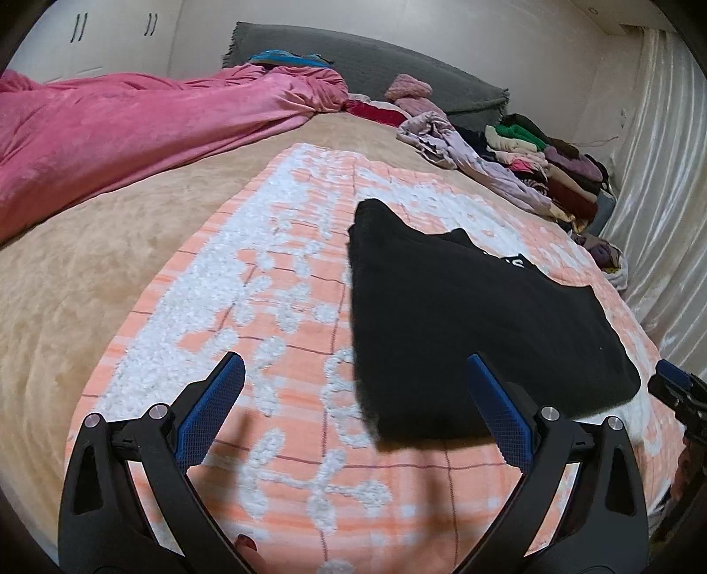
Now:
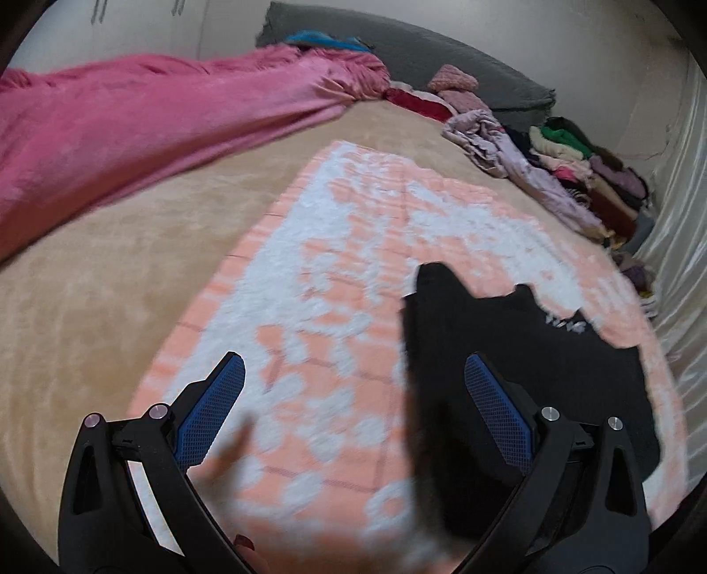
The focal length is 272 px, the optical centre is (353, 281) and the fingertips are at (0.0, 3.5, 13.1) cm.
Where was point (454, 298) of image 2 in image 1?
[385, 223]
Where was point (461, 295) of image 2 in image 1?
[392, 223]
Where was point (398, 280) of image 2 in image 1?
[345, 225]
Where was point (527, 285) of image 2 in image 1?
[463, 230]
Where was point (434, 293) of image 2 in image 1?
[368, 218]
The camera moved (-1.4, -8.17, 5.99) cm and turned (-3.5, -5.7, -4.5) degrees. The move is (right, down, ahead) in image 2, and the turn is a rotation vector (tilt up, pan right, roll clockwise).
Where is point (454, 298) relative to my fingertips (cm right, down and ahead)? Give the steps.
In image 1: (385, 223)
Lens distortion: small
Corrected for the turn = (385, 223) rotated by (3.5, 5.7, 4.5) degrees = (419, 208)
Shift in y = 208 − 298 = -90 px
Pixels from centre = 208 − 281 = -73 px
Depth = (focal length × move down − pixels from centre × move ahead) ÷ shift = (272 × (-8.17) − (-73) × 5.99) ÷ (-90) = (-2222.24 − (-437.27)) ÷ (-90) = -1784.97 ÷ (-90) = 19.8 cm
Right of the camera ≈ 7.7 cm
Down from the camera ≈ 1.3 cm
From the fingertips = (right, down, depth) − fingertips = (7.7, 1.3, 19.8) − (0.0, 3.5, 13.1) = (7.7, -2.2, 6.7) cm
Is that point where the fingertips would close? no
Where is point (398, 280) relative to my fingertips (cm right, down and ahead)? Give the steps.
In image 1: (345, 225)
Lens distortion: small
Corrected for the turn = (345, 225) rotated by (3.5, 5.7, 4.5) degrees = (377, 208)
Shift in y = 208 − 280 = -72 px
Pixels from centre = 208 − 281 = -73 px
Depth = (focal length × move down − pixels from centre × move ahead) ÷ shift = (272 × (-8.17) − (-73) × 5.99) ÷ (-72) = (-2222.24 − (-437.27)) ÷ (-72) = -1784.97 ÷ (-72) = 24.8 cm
Right of the camera = (x − centre x) × depth ÷ focal length = (398 − 353) × 24.8 ÷ 272 = 4.1 cm
Down from the camera = (y − centre y) × depth ÷ focal length = (280 − 281) × 24.8 ÷ 272 = -0.1 cm
From the fingertips = (right, down, depth) − fingertips = (4.1, -0.1, 24.8) − (0.0, 3.5, 13.1) = (4.1, -3.6, 11.7) cm
Is that point where the fingertips would close? no
